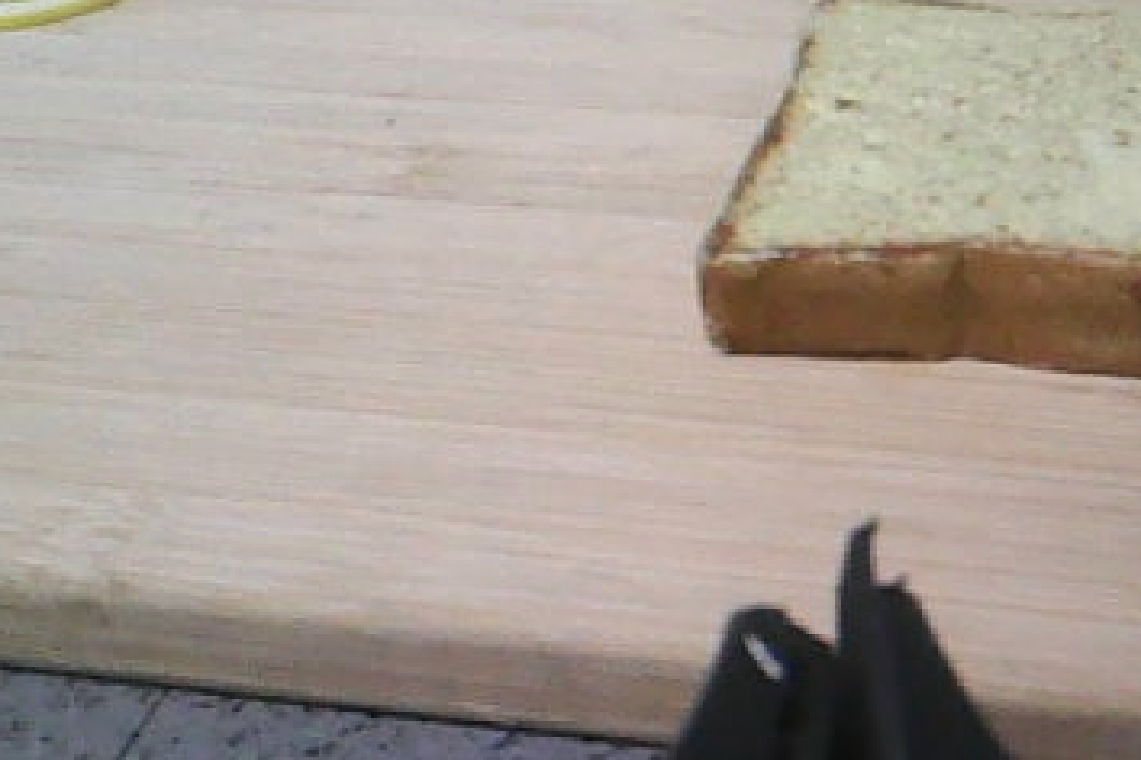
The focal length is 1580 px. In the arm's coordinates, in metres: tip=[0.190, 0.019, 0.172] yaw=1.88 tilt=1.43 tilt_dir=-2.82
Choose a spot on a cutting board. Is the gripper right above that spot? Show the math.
Cutting board: pixel (240, 317)
Where the gripper would land: below the image
Offset right in the image ≈ -0.101 m
Offset up in the image ≈ 0.145 m
Image right, in the arm's axes = (cos(yaw), sin(yaw)) = (cos(1.88), sin(1.88)) = (-0.304, 0.953)
Image up, in the arm's axes = (-sin(yaw), cos(yaw)) = (-0.953, -0.304)
Move = offset right × image right + offset up × image up = -0.101 × (-0.304, 0.953) + 0.145 × (-0.953, -0.304) = (-0.107, -0.140) m
Target = tip + move = (0.190, 0.019) + (-0.107, -0.140) = (0.083, -0.121) m
Length of the move = √((-0.107)² + (-0.140)²) = 0.176 m
Lined up (within 0.02 m)? 0.176 ≥ 0.02, so no
